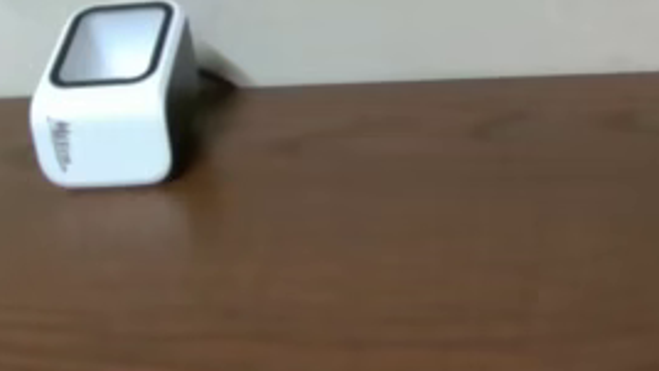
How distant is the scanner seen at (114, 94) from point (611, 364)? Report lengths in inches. 12.7
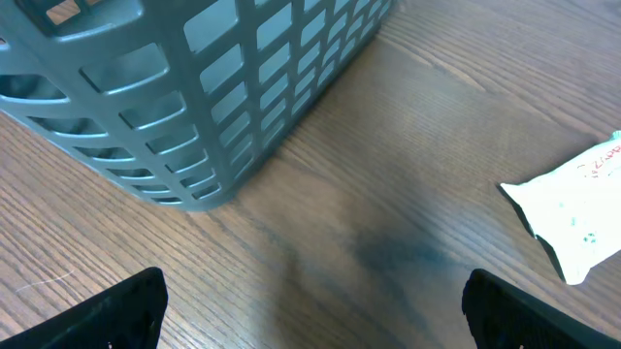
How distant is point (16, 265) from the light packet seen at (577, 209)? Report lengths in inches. 16.6
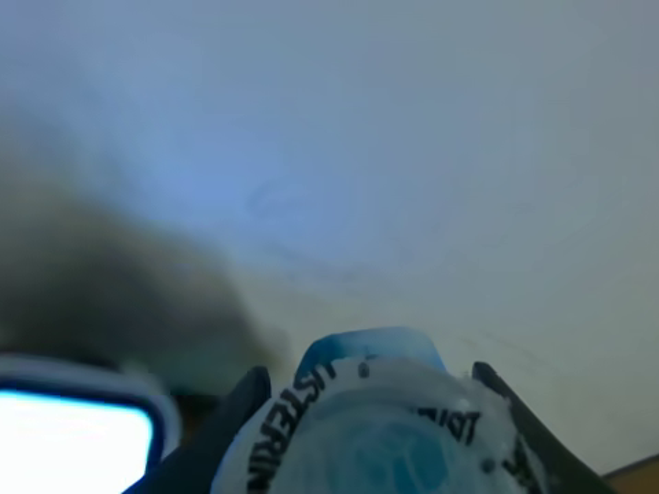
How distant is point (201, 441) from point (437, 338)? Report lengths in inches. 8.6
